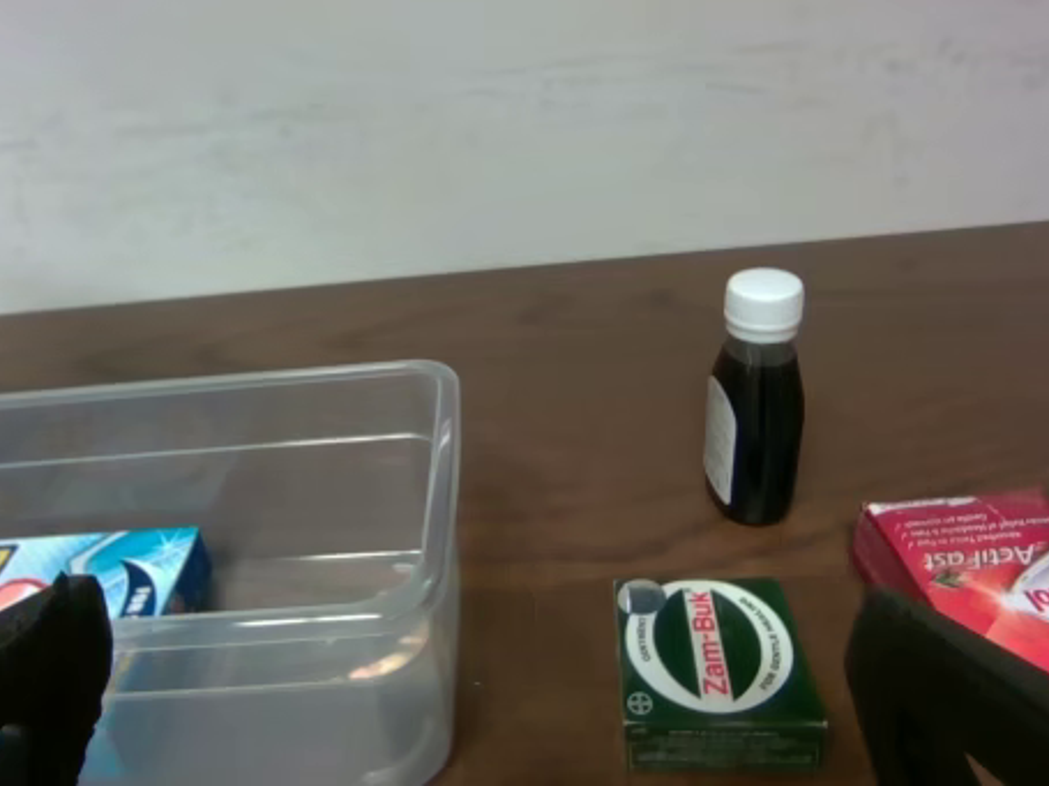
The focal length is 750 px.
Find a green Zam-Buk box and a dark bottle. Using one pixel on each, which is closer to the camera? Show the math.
Green Zam-Buk box: at (722, 706), depth: about 23.8 cm
Dark bottle: at (752, 413), depth: about 31.0 cm
Comparison: 23.8 < 31.0
Closer: green Zam-Buk box
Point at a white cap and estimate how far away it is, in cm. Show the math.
Pixel: (764, 291)
Edges: (725, 305), (801, 305)
Size in pixels = 801 - 725 = 76 px
Actual size: about 2.8 cm
Depth = focal length * actual size / size in pixels = 750 * 2.8 / 76 = 27.6 cm
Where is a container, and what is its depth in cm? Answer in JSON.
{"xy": [282, 690], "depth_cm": 20.4}
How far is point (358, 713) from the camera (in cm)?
21.3
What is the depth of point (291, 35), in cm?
51.7
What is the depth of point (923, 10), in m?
0.50
